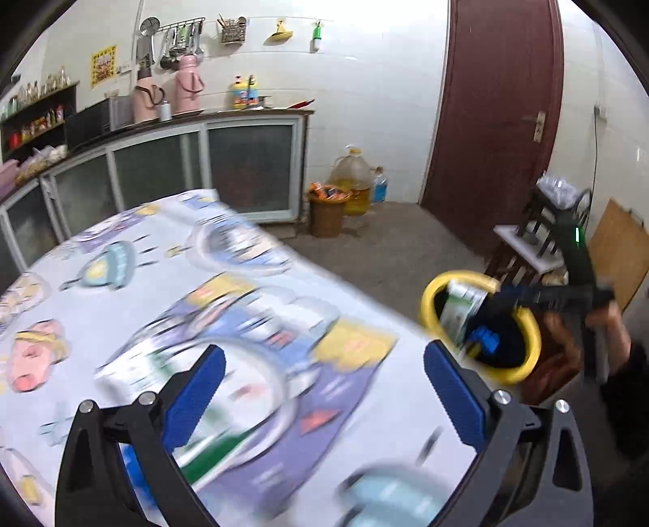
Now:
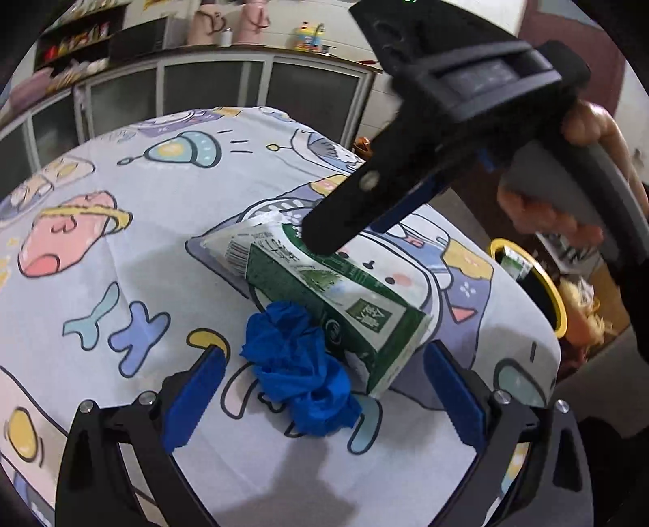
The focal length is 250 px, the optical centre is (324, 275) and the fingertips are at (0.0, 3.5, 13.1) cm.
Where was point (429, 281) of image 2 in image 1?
[280, 391]
